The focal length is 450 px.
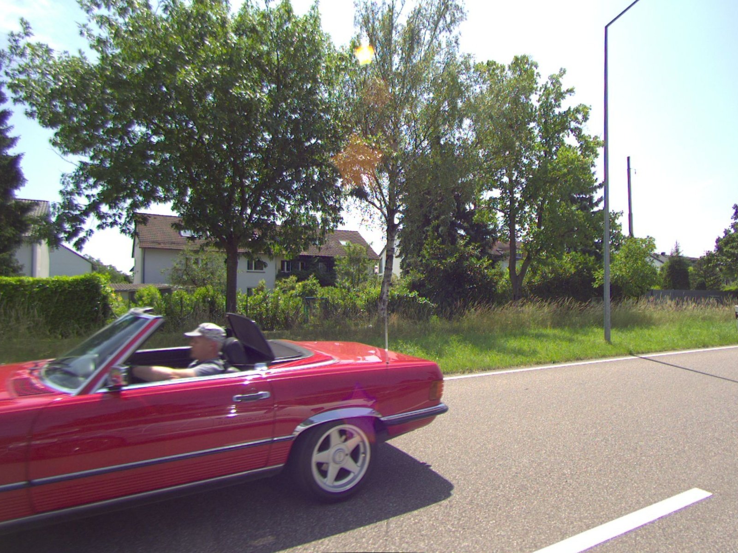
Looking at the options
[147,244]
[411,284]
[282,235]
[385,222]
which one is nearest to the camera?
[282,235]

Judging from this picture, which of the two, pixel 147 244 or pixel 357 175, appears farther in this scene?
pixel 147 244

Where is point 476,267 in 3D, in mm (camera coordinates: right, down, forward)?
(5623, -473, 23737)

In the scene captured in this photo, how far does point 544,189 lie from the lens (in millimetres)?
20774

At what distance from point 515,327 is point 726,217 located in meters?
34.2

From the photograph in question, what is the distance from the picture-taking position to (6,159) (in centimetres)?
2058

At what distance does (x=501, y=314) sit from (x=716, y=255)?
30766 millimetres

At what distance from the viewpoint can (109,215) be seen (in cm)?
1143

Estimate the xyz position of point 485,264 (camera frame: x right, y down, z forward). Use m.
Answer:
(6.21, -0.61, 24.02)

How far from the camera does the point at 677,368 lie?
27.6ft

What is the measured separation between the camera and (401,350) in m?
3.63

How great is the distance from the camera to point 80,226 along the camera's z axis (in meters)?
12.1

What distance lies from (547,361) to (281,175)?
7.67m

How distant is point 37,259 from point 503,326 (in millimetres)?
41236

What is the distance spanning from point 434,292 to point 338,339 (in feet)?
71.0

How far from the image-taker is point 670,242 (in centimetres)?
4126

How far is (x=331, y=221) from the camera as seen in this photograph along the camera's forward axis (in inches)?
718

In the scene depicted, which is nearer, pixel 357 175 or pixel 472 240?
pixel 357 175

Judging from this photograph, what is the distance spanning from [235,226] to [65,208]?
13.2 ft

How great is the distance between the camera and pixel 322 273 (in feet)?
160

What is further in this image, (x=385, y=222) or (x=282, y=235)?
(x=385, y=222)

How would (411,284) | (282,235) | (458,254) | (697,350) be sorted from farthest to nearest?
(411,284), (458,254), (282,235), (697,350)

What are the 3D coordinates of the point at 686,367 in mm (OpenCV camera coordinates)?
(6018, 1663, 8500)
